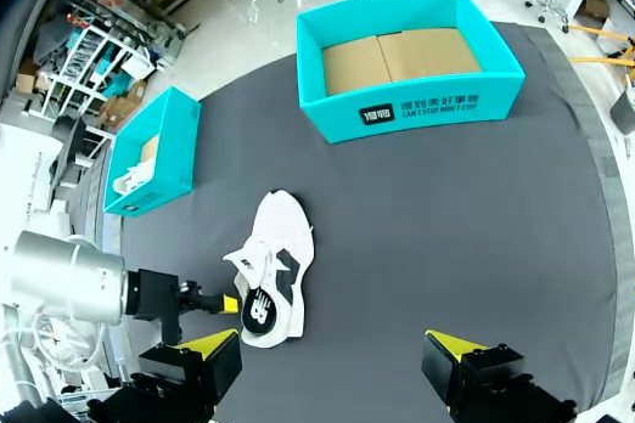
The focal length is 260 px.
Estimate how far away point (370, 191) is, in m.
0.457
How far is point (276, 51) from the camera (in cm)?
157.6
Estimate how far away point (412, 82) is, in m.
0.309
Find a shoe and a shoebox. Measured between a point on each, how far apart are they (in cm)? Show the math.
Shoe: pixel (271, 264), depth: about 41.4 cm
Shoebox: pixel (402, 58), depth: about 44.8 cm
Gap in the image plane: about 51.3 cm
Depth gap = 44.8 - 41.4 = 3.4 cm
Straight-line distance = sqrt(gap in the image plane^2 + depth gap^2) = sqrt(51.3^2 + 3.4^2) = 51.4 cm
